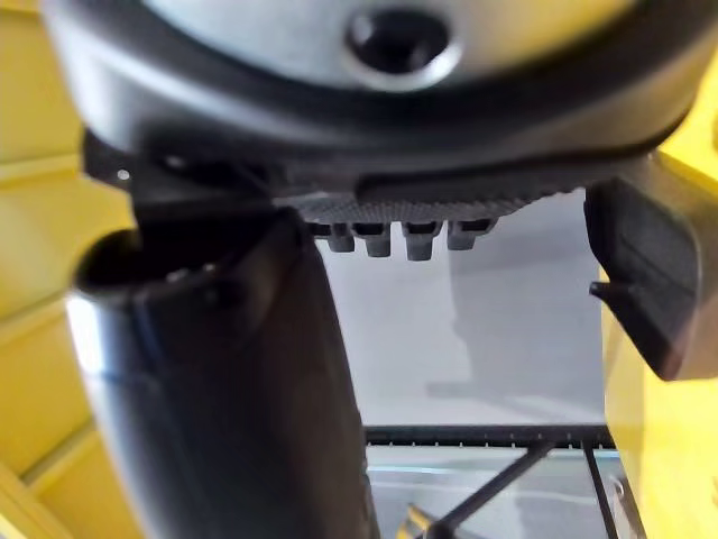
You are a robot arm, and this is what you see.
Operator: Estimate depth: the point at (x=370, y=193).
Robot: 7cm
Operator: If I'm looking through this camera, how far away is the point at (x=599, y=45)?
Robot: 5cm
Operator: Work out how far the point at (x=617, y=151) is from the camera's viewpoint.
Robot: 6cm
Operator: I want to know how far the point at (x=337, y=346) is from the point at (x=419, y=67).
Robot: 6cm
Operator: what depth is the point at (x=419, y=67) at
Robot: 5cm
